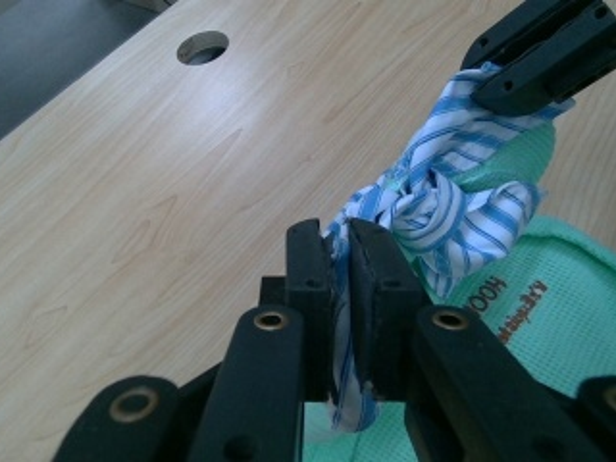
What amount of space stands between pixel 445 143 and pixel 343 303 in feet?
0.197

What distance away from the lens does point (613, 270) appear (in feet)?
0.704

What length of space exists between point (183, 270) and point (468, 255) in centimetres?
18.0

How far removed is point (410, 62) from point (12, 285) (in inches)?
12.84

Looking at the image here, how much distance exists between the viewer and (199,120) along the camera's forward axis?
12.75 inches

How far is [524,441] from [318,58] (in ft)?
1.110

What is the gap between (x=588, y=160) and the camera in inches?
10.15

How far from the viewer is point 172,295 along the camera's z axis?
9.74 inches

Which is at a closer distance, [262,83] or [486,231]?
[486,231]

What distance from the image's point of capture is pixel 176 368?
224 mm

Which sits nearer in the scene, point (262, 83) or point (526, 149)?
point (526, 149)

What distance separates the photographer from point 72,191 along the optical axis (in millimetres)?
304

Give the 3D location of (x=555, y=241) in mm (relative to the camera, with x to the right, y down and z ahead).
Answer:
(129, 6, 223)

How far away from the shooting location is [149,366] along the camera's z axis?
22.6cm

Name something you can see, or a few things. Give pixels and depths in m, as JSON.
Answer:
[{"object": "blue-and-white striped cloth strip", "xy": [443, 199], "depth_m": 0.114}]

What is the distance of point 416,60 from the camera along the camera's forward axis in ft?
1.068

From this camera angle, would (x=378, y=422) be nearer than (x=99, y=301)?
Yes

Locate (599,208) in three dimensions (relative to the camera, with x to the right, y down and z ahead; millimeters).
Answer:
(164, -12, 240)
